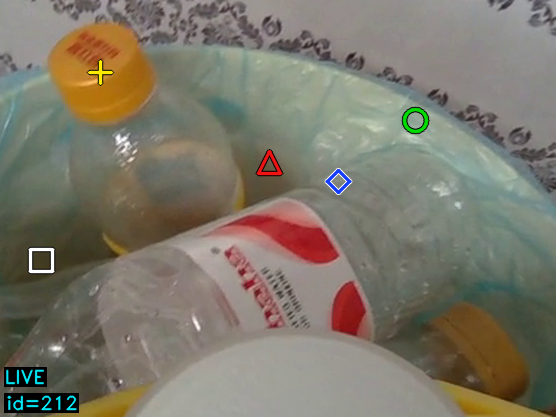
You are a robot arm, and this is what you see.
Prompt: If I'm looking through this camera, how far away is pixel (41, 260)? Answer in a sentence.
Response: Pixel (41, 260) appears at a camera distance of 24.9 cm.

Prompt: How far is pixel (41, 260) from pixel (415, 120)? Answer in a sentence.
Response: Going straight from pixel (41, 260) to pixel (415, 120) covers 17.5 cm.

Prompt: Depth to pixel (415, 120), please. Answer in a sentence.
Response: The distance from the camera to pixel (415, 120) comes out to 25.1 cm.

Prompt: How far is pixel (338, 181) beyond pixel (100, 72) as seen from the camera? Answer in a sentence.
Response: Subtracting the depth of pixel (100, 72) from that of pixel (338, 181) gives 4.1 cm.

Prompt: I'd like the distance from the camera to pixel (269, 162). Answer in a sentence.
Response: The estimated depth of pixel (269, 162) from the camera is 28.8 cm.

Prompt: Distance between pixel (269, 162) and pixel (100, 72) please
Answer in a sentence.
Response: The estimated distance from pixel (100, 72) to pixel (269, 162) is 12.7 cm.

